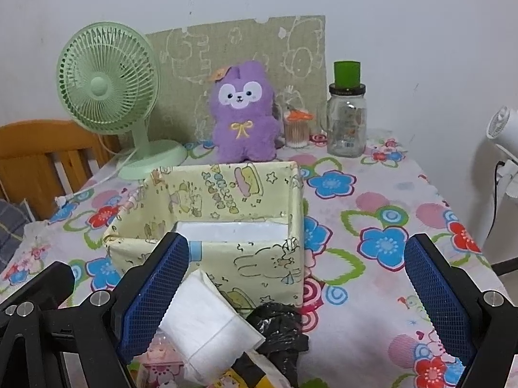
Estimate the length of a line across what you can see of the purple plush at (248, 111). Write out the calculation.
True size ~ 12.5 cm
Endpoints: (212, 114), (272, 110)
Size in the image = sqrt((272 - 212)**2 + (114 - 110)**2) = 60 px
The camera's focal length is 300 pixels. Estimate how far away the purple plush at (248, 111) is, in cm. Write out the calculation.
Depth = focal length * true size / size in the image = 300 * 12.5 / 60 = 62.5 cm
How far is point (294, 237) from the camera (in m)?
0.240
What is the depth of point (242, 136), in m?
0.568
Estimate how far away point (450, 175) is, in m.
0.779
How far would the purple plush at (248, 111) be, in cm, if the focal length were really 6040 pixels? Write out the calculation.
Depth = focal length * true size / size in the image = 6040 * 12.5 / 60 = 1258.3 cm
